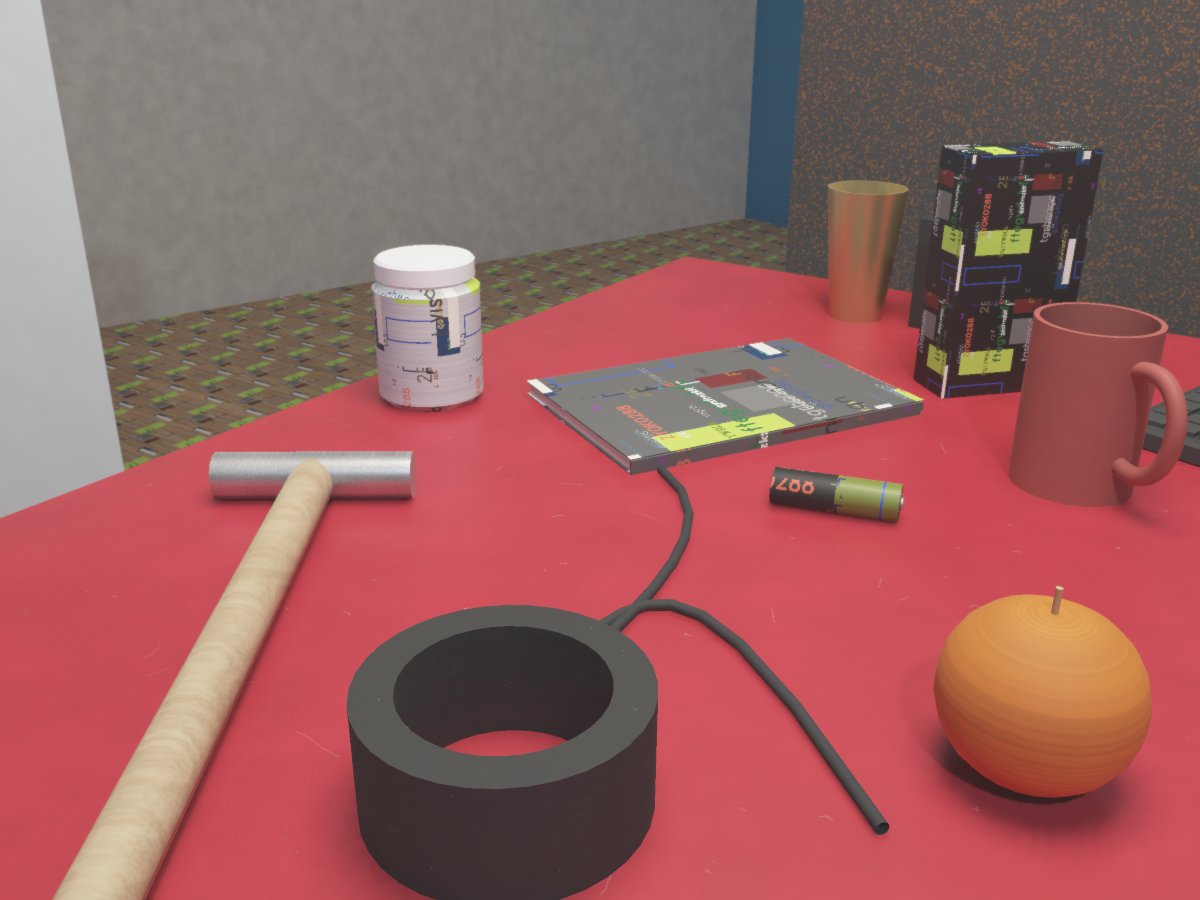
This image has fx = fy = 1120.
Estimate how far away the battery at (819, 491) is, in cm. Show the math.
True size ≈ 7.1 cm
Edges: (770, 484), (902, 503)
Size in pixels = √((902 - 770)² + (503 - 484)²) = 133 px
Depth = focal length · true size / size in pixels = 1120 · 7.1 / 133 = 59.8 cm
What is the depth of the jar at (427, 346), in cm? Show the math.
True size ≈ 11.2 cm
Edges: (423, 245), (430, 411)
Size in pixels = √((430 - 423)² + (411 - 245)²) = 166 px
Depth = focal length · true size / size in pixels = 1120 · 11.2 / 166 = 75.6 cm
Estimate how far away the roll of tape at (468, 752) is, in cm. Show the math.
True size ≈ 10.1 cm
Edges: (351, 752), (656, 752)
Size in pixels = 656 - 351 = 305 px
Depth = focal length · true size / size in pixels = 1120 · 10.1 / 305 = 37.1 cm
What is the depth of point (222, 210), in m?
3.798
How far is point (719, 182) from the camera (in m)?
5.171
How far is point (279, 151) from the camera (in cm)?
385.5
